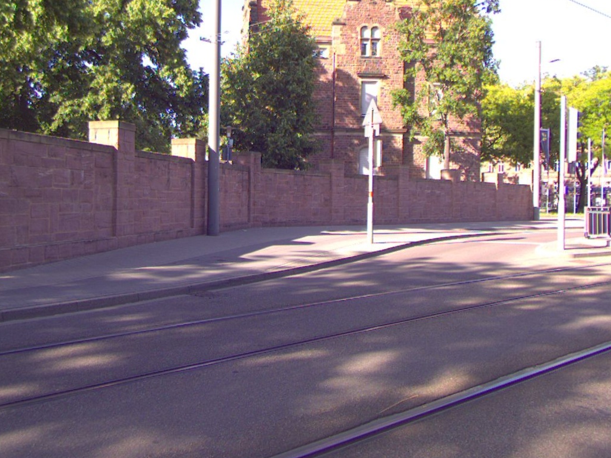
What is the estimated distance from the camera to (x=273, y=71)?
25.8m

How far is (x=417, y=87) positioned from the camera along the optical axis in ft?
135

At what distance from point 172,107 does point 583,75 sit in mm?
45891

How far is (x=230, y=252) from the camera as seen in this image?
12492 millimetres

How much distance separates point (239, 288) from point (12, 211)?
4.11 metres

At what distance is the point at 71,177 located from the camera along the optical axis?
1100 cm

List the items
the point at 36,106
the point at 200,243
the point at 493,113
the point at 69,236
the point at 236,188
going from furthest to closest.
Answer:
the point at 493,113 → the point at 36,106 → the point at 236,188 → the point at 200,243 → the point at 69,236

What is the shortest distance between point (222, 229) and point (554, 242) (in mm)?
9154

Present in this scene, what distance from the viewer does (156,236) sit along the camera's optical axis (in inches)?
556

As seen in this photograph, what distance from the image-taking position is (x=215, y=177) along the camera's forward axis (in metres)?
18.4

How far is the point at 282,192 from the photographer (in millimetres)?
22663

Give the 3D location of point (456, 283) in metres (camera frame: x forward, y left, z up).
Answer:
(10.47, -2.48, -0.87)

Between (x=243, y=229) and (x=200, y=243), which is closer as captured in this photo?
(x=200, y=243)

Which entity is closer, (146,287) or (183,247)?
(146,287)

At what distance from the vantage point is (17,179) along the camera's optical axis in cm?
949

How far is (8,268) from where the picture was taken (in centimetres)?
909

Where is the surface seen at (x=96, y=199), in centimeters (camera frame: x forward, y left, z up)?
(1187, 440, 58)

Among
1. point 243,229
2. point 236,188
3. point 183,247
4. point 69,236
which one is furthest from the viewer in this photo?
point 236,188

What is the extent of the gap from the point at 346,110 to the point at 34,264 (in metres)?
36.2

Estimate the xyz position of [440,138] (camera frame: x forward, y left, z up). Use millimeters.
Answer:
(41269, -8957, 5937)

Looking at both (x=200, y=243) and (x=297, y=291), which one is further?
(x=200, y=243)

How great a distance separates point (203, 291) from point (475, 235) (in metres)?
14.2

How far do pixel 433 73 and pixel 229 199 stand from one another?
25.1 m
